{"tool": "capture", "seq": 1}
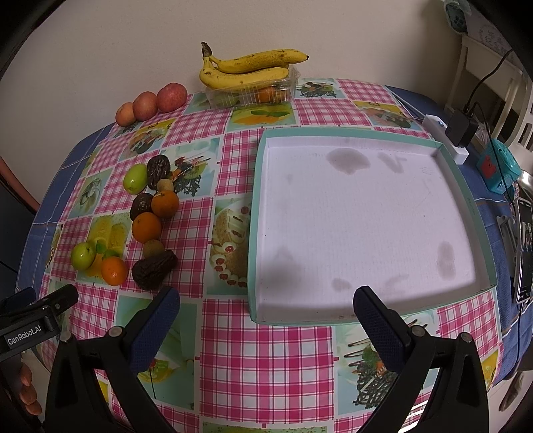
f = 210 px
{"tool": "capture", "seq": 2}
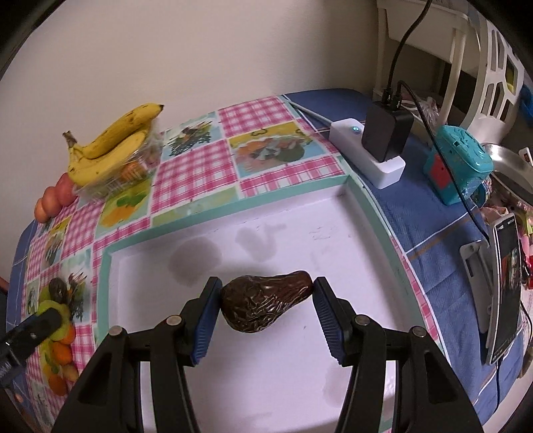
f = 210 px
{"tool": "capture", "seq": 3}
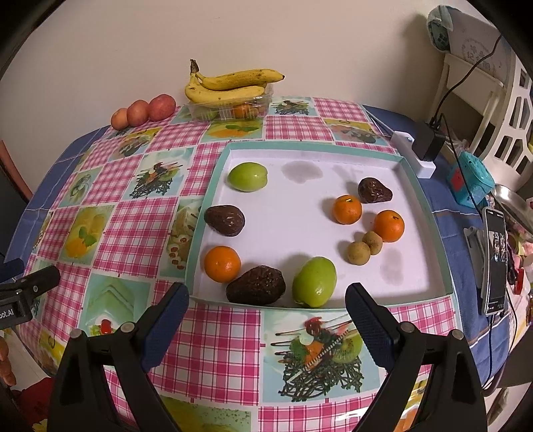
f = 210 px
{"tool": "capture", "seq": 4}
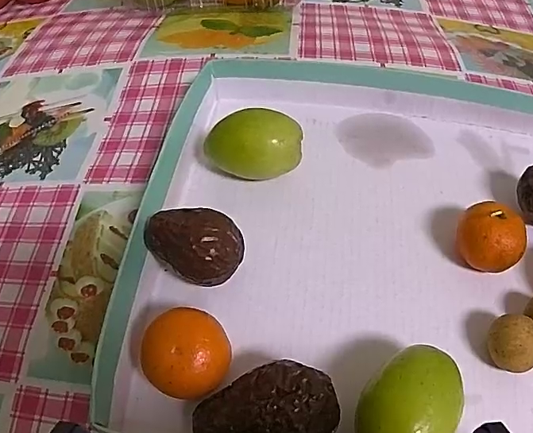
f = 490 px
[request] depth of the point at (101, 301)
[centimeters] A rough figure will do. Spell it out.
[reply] twenty-two centimetres
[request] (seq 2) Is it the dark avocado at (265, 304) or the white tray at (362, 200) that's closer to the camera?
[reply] the dark avocado
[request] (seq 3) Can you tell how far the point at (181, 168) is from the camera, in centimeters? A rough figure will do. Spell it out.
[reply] thirty-one centimetres
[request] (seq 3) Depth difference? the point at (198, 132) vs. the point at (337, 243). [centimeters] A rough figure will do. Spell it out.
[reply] fourteen centimetres
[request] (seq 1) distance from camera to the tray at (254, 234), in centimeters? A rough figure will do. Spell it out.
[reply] nineteen centimetres
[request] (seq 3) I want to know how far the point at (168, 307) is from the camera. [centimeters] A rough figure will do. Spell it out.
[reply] eight centimetres
